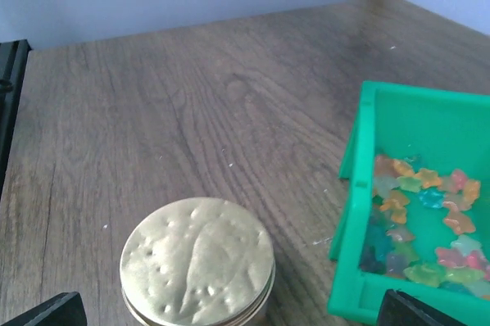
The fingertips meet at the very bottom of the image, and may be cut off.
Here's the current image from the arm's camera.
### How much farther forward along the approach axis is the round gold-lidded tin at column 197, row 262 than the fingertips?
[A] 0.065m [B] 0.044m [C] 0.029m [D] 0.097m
[A]

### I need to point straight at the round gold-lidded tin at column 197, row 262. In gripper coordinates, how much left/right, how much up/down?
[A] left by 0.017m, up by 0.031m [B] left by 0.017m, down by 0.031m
[B]

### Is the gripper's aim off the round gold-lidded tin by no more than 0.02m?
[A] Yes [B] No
[B]

